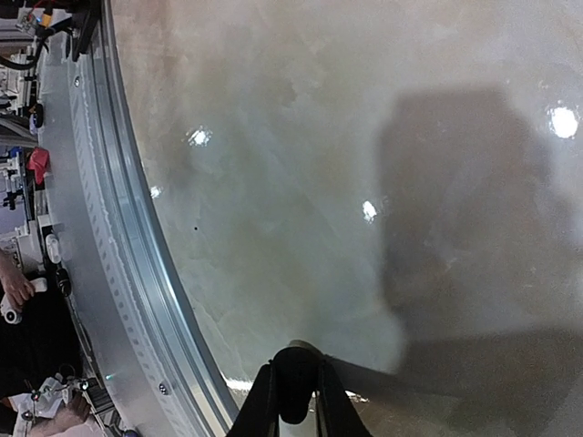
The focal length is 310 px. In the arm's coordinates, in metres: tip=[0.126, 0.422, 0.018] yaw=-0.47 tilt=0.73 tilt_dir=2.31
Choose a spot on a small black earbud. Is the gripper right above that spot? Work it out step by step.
Small black earbud: pixel (298, 387)
Spot straight below the gripper: (296, 377)
Offset right in the picture ≈ 0.003 m
Offset up in the picture ≈ -0.001 m
Picture right, in the arm's axes = (cos(yaw), sin(yaw)) = (cos(-0.47), sin(-0.47)) = (0.892, -0.453)
Picture up, in the arm's axes = (-sin(yaw), cos(yaw)) = (0.453, 0.892)
Move = offset right × picture right + offset up × picture up = 0.003 × (0.892, -0.453) + (-0.001) × (0.453, 0.892) = (0.002, -0.002) m
Goal = tip + move = (0.126, 0.422) + (0.002, -0.002) = (0.128, 0.420) m
Distance to move = √(0.002² + (-0.002)²) = 0.003 m
Lined up (within 0.02 m)? 0.003 < 0.02, so yes
